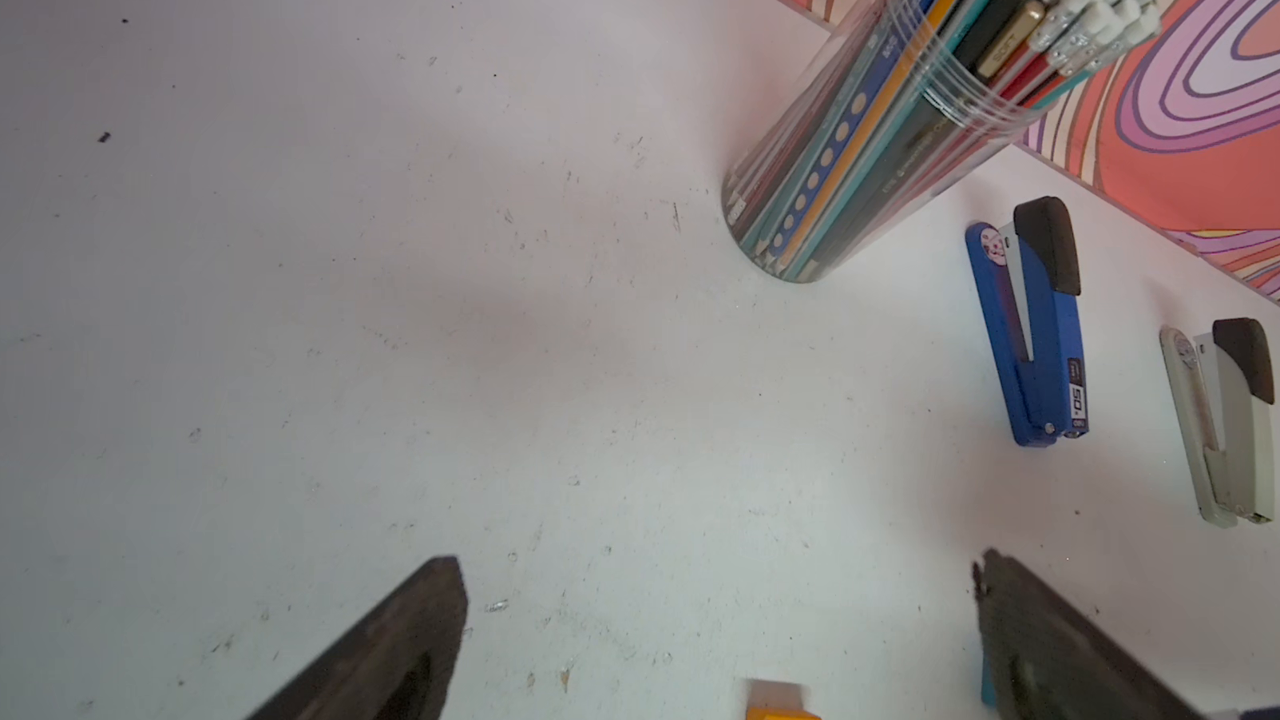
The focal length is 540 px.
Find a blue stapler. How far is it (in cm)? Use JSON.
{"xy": [1024, 261], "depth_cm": 35.6}
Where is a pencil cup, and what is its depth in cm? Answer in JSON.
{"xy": [891, 121], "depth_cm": 21.0}
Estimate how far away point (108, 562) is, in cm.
15.6
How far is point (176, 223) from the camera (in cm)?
19.2
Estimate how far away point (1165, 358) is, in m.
0.46
